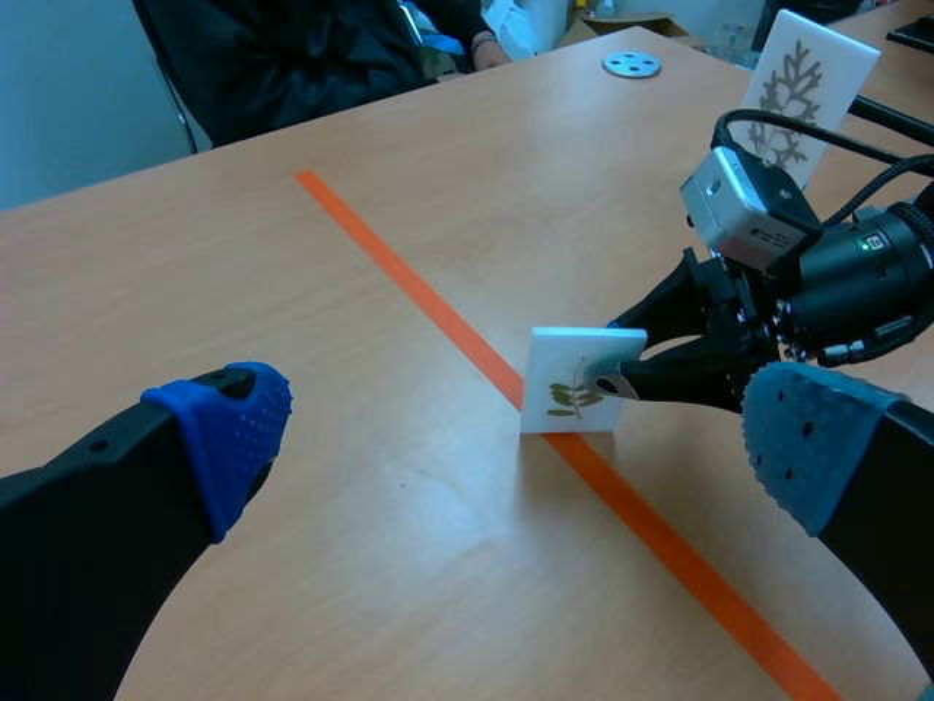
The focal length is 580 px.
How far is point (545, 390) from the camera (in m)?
0.329
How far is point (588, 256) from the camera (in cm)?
46.4
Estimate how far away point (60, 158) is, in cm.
83.6
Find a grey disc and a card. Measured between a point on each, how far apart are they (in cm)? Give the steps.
Grey disc: pixel (628, 64), depth ≈ 67.6 cm
Card: pixel (559, 405), depth ≈ 33.9 cm
Gap across the image ≈ 40.1 cm
Depth gap = 67.6 - 33.9 = 33.7 cm
Distance = √(gap across the image² + depth gap²) = √(40.1² + 33.7²) = 52.4 cm
